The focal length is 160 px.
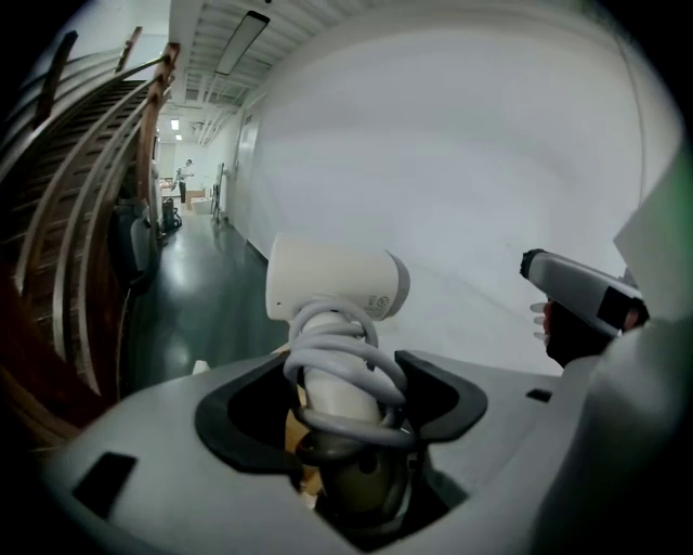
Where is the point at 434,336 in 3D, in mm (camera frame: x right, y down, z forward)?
(429, 287, 691)

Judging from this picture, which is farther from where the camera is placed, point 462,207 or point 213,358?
point 213,358

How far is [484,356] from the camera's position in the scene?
1.757 feet

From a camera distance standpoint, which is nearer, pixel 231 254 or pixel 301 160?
pixel 301 160

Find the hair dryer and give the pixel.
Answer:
(336, 281)

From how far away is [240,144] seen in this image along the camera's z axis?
80.23 inches

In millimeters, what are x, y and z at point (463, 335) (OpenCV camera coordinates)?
(524, 260, 596)

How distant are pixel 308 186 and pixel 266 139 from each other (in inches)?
44.99

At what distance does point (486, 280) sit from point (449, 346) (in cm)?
34.1

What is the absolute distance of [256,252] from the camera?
195.9 cm

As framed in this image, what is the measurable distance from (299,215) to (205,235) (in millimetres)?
2116

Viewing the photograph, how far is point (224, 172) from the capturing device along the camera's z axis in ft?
8.299

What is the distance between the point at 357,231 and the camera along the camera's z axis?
91.9cm

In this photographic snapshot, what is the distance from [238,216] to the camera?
2.318m

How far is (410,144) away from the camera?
61.4 centimetres

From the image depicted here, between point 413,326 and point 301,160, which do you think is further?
point 301,160

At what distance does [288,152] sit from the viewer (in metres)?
1.215

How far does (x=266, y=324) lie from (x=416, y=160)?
1375 mm
